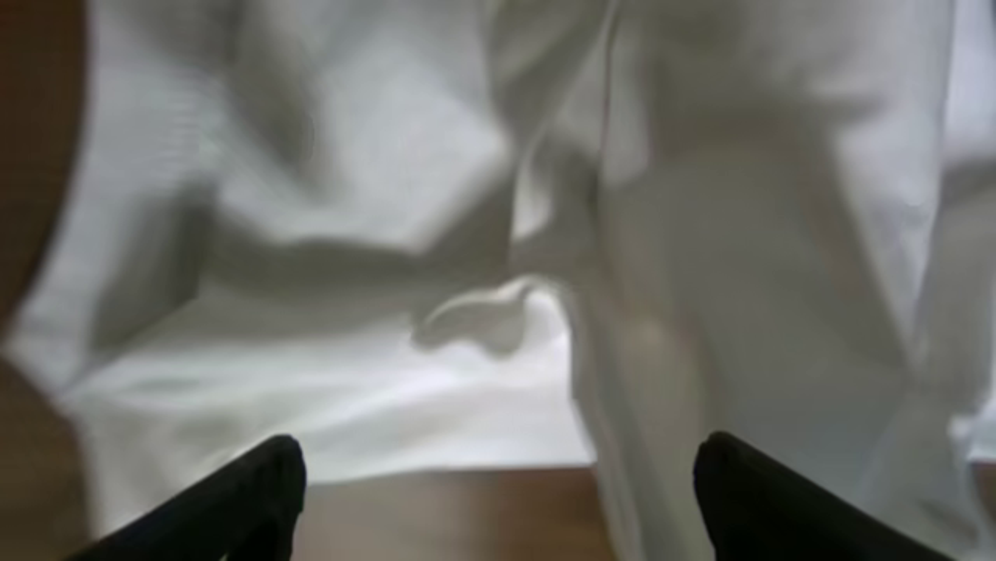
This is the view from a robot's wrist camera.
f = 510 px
1. Along the approach vector, what's the offset from the TCP to the fabric at x=438, y=209?
(1) 0.04 metres
(2) 0.07 metres
(3) 0.02 metres
(4) 0.12 metres
2
2. The fabric at x=438, y=209 - right of the hand or not?
(1) No
(2) Yes
1
